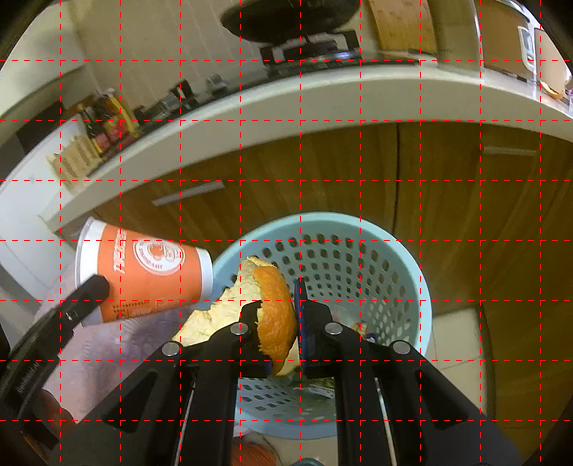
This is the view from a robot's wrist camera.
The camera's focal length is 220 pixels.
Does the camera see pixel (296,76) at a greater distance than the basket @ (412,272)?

Yes

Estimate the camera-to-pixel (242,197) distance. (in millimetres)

315 mm

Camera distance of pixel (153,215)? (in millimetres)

364 mm

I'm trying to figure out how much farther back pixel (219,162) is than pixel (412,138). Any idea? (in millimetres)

54 mm

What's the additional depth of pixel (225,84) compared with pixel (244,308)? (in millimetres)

200 mm

